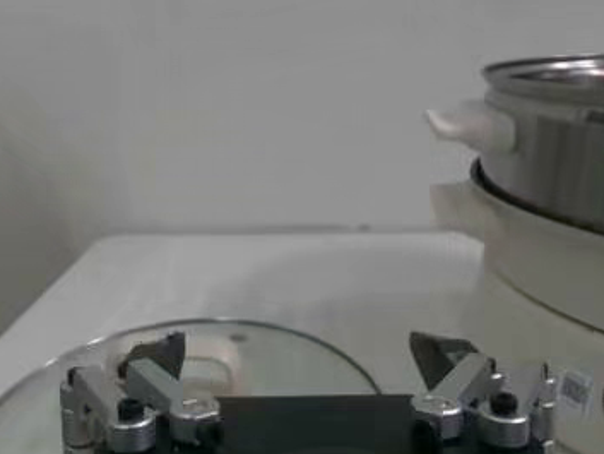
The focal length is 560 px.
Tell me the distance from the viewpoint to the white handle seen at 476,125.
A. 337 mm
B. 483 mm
A

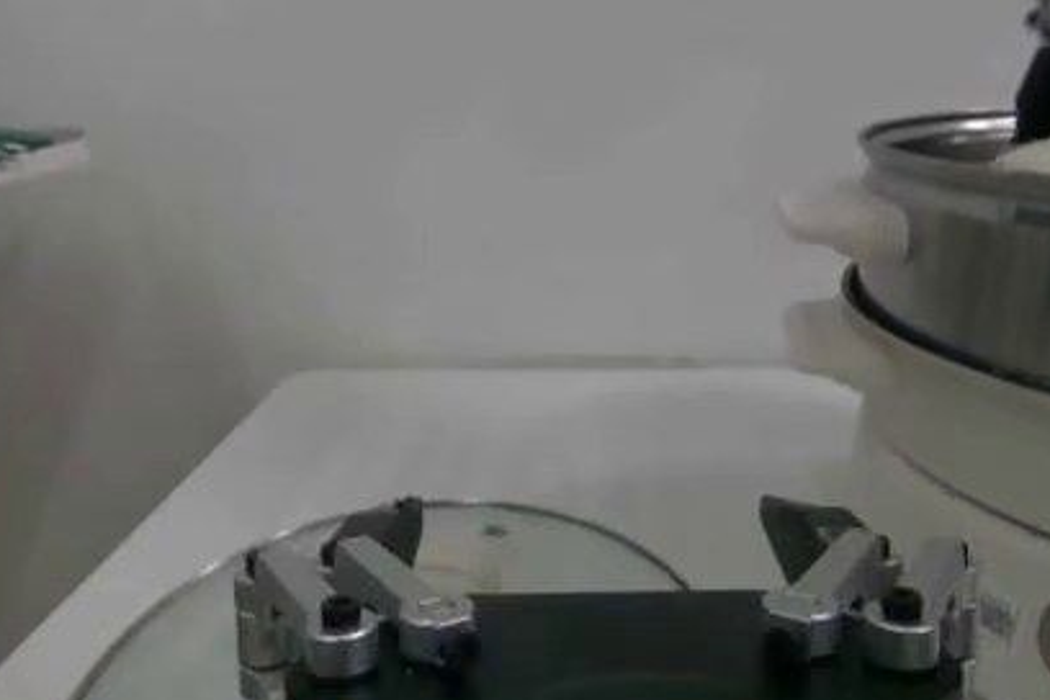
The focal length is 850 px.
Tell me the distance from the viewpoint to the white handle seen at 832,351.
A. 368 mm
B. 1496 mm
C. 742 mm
A

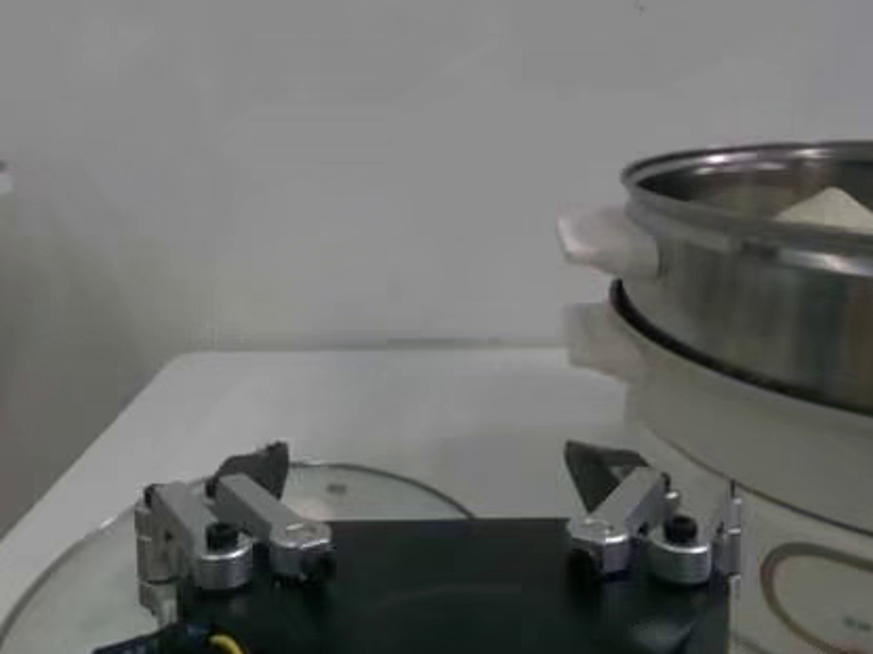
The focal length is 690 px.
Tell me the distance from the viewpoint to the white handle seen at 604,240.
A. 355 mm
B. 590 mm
A

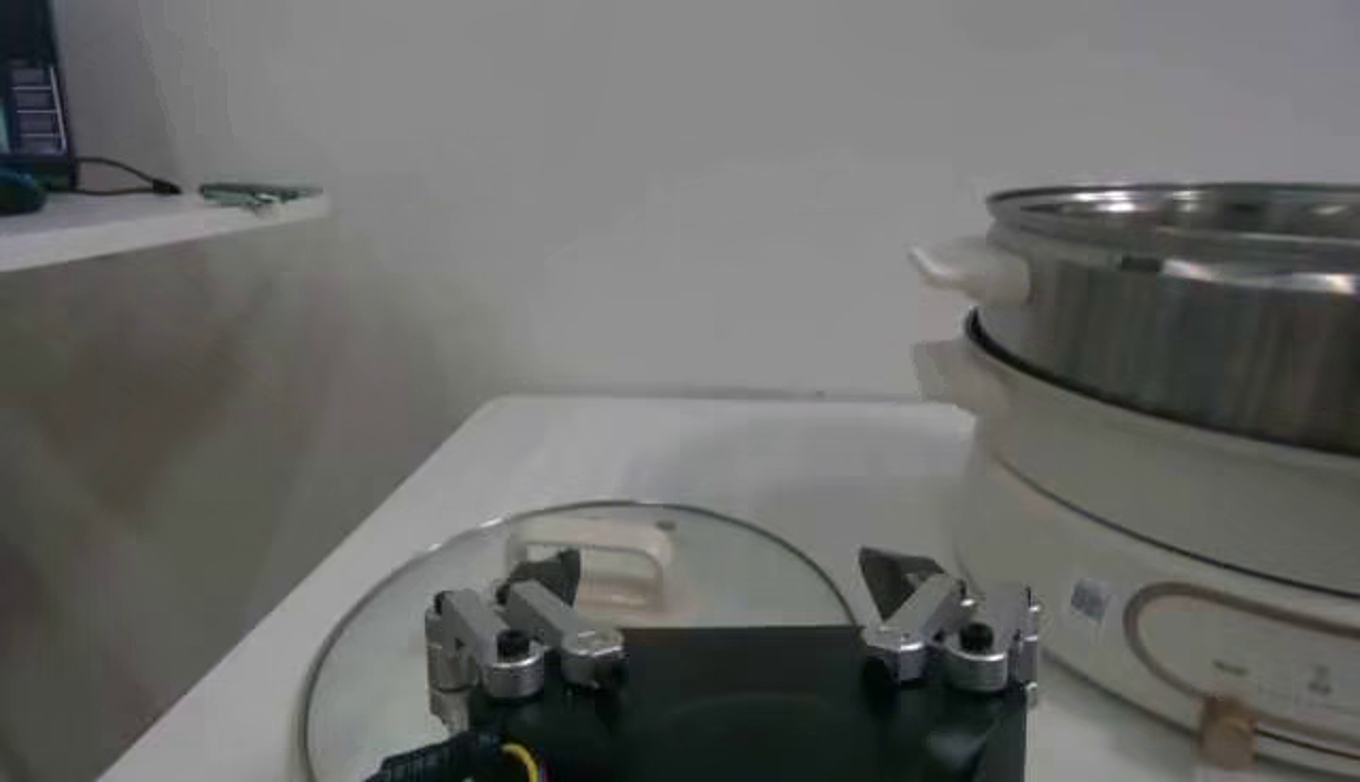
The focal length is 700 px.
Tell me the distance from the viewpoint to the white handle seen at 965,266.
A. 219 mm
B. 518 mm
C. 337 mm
C

